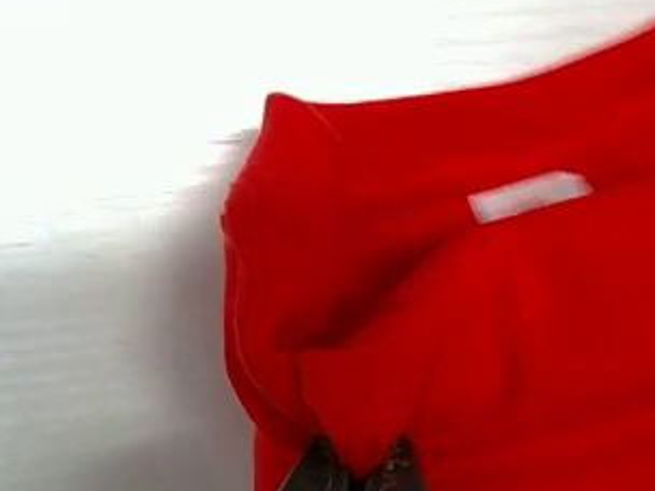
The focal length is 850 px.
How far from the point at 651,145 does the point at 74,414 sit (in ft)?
0.486

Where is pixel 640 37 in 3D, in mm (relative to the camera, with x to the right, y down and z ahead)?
(75, -49, 204)

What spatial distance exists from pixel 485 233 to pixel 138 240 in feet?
0.245

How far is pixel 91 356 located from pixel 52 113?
5.1cm

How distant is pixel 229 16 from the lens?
188 mm

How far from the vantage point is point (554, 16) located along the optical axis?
0.666ft

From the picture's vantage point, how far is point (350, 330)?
17.2cm

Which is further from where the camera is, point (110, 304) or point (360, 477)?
point (110, 304)

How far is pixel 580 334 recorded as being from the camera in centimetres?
18.1

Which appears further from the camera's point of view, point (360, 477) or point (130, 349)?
point (130, 349)

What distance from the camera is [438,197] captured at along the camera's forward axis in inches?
7.56

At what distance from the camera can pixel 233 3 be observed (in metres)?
0.188

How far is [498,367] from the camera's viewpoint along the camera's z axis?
0.578 feet

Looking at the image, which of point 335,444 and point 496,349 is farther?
point 496,349

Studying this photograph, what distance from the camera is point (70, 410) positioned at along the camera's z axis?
186 mm

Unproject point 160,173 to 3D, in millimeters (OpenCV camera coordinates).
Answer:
(-35, -15, 187)

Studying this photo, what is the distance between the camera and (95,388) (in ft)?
0.613

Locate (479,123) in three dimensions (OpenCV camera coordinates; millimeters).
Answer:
(35, -27, 195)

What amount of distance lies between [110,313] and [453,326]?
0.074m

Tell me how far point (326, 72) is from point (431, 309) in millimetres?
59

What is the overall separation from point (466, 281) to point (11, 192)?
0.095m
